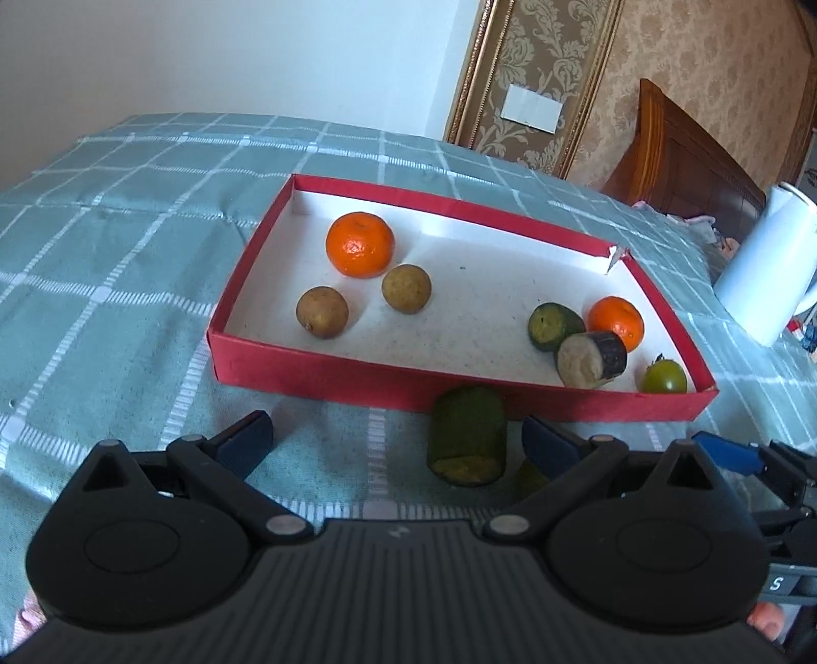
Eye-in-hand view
Need depth of the red cardboard tray from the camera.
301 millimeters
Any idea how wide the small brown kiwi at pixel (321, 310) is?
27 millimeters
Any idea how far the red cardboard tray at pixel (491, 263) is from the green tomato at pixel (665, 377)?
162 millimeters
